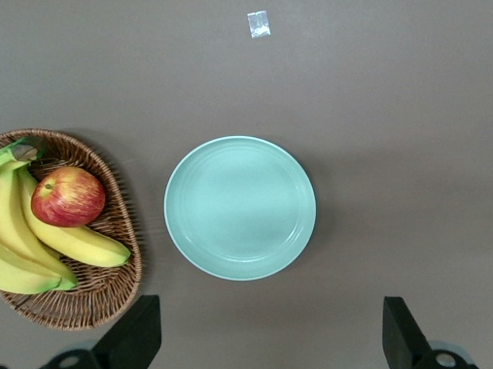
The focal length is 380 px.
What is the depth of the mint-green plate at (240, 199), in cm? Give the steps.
Real size: about 19.8 cm
Edges: (164, 208), (315, 208)
Size in the image = 315 - 164 = 151 px
Distance = focal length * real size / size in the image = 380 * 19.8 / 151 = 49.8 cm
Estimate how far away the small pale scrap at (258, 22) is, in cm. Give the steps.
Real size: about 3.1 cm
Edges: (256, 11), (261, 36)
Size in the image = sqrt((261 - 256)^2 + (36 - 11)^2) = 25 px
Distance = focal length * real size / size in the image = 380 * 3.1 / 25 = 47.1 cm
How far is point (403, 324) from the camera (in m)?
0.13
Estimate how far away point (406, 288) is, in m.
0.54
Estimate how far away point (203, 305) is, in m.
0.55
